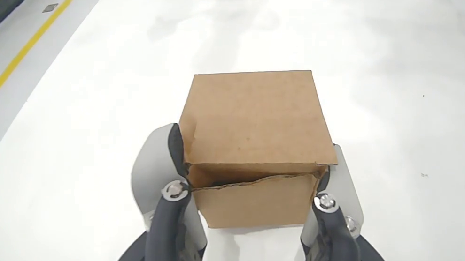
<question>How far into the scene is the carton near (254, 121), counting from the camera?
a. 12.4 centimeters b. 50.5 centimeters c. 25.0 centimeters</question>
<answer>a. 12.4 centimeters</answer>
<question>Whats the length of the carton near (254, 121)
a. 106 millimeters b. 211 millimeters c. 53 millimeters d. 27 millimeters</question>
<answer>a. 106 millimeters</answer>
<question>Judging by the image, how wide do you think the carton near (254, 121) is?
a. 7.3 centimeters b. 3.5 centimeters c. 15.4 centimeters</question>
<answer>a. 7.3 centimeters</answer>
